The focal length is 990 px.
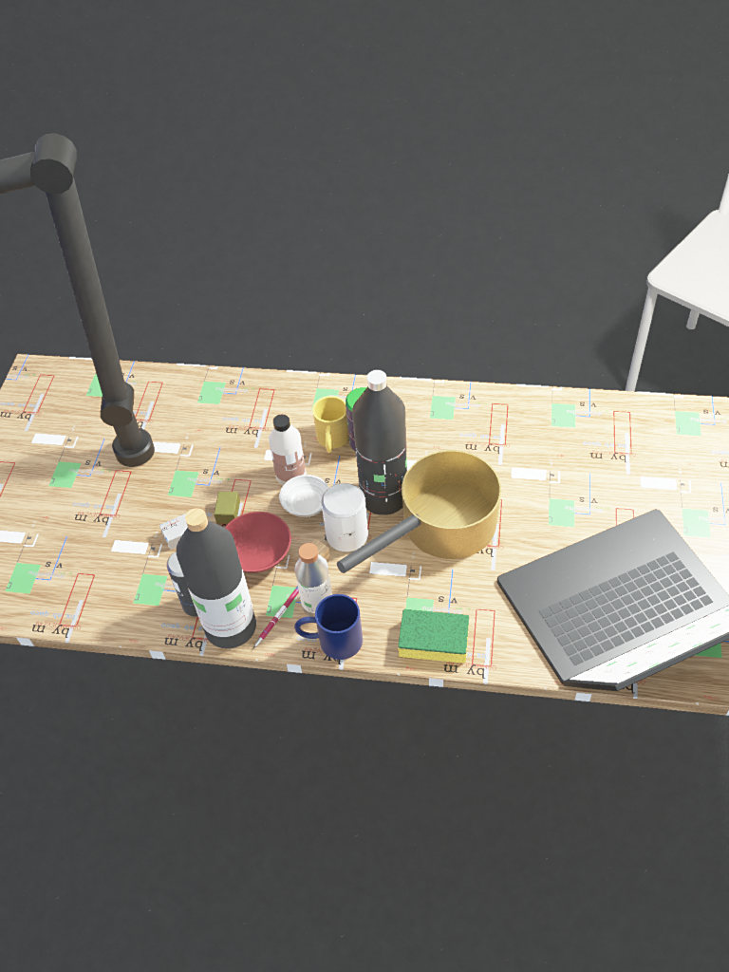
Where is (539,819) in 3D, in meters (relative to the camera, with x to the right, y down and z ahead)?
(0.411, 0.783, 2.317)

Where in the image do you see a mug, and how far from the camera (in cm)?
(330,422), 182.3 cm

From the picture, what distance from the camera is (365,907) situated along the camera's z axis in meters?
2.218

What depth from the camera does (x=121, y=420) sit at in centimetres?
178.1

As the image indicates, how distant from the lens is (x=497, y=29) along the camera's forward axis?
14.830ft

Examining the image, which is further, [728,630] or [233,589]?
[233,589]

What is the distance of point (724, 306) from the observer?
2.679 meters

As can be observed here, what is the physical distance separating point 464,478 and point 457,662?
359 mm

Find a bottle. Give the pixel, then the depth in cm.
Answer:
[311, 578], 156.5 cm

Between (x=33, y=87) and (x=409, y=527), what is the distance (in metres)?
3.688

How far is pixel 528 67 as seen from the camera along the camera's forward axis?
14.142 ft

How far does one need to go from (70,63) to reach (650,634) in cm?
409.3

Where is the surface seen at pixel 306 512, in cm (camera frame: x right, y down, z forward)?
(-10.6, 4.7, 178.8)

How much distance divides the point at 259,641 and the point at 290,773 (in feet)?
2.982

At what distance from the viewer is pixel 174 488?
1843 millimetres

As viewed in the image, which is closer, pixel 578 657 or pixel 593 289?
pixel 578 657

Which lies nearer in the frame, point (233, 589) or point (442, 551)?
point (233, 589)

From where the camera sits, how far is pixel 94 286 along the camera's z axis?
1.556 m

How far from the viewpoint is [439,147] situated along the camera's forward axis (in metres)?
3.983
